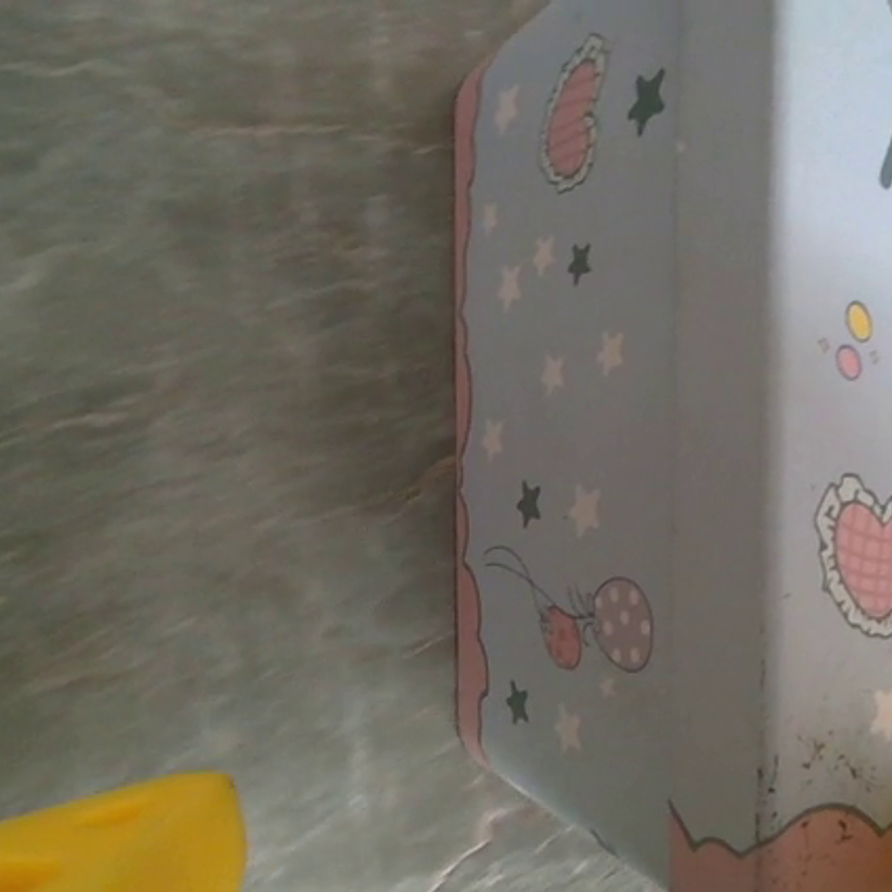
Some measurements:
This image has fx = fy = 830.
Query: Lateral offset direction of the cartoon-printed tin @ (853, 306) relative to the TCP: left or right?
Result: right
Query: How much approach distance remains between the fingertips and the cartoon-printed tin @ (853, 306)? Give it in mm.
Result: 11
